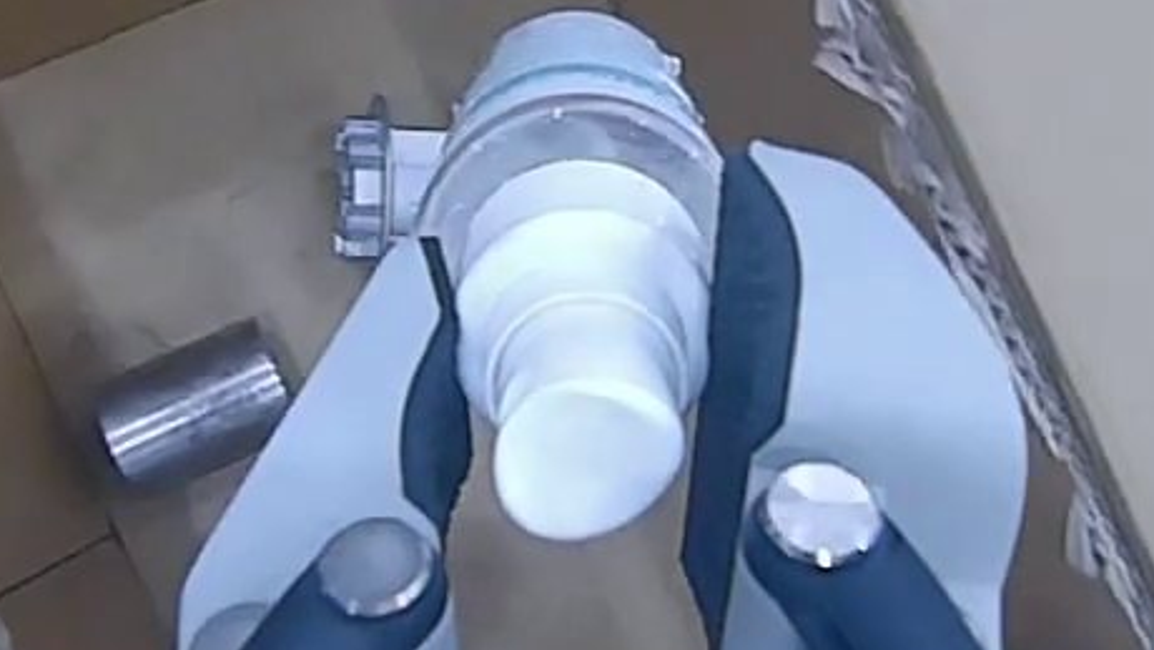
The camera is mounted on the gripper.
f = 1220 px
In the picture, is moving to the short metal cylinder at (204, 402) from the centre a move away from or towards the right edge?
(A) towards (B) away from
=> (B)
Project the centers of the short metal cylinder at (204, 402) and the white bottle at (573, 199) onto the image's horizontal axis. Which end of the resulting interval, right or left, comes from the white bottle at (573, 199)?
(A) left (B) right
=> (B)
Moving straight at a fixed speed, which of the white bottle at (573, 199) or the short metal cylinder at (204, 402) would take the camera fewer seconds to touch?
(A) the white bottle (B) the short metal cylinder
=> (A)
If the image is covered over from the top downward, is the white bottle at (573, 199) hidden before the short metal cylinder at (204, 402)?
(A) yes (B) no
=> (A)
